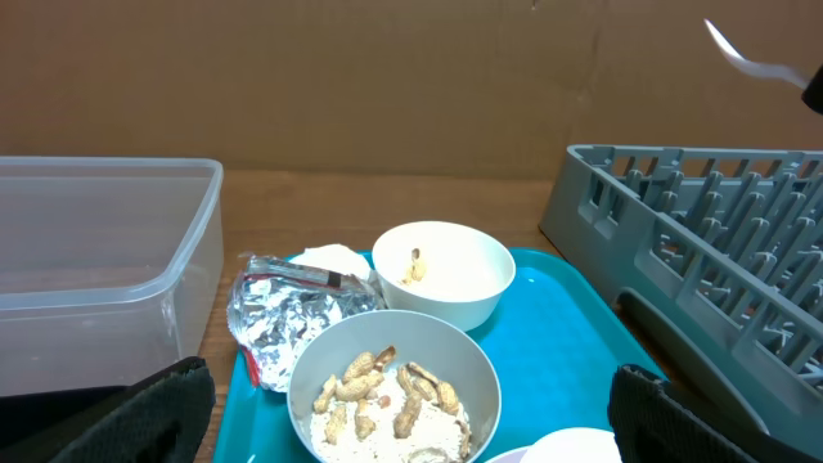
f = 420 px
Once the photo is flipped top to bottom, which side of the frame holds the teal tray at (556, 341), right or left?
Answer:
right
Is nudging the foil wrapper to the right in the camera frame the way to close the gap between it and the gripper?
Answer:
yes
From the camera's view, does the foil wrapper add to the count of things on the gripper's left side?
Answer:
yes
